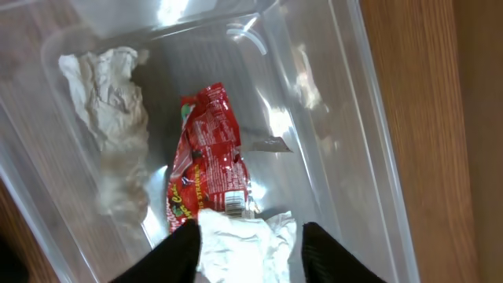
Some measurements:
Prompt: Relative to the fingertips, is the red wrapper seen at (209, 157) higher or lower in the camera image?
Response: higher

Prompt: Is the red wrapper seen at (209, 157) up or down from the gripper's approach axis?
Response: down

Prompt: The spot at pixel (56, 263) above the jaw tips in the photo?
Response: no

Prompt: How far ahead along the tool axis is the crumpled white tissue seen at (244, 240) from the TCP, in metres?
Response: 0.078 meters

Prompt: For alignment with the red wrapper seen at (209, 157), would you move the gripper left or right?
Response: left

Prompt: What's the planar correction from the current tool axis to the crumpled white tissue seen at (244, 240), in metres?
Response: left: 0.005 meters, then down: 0.089 meters

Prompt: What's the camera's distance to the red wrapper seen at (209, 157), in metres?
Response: 0.201 meters

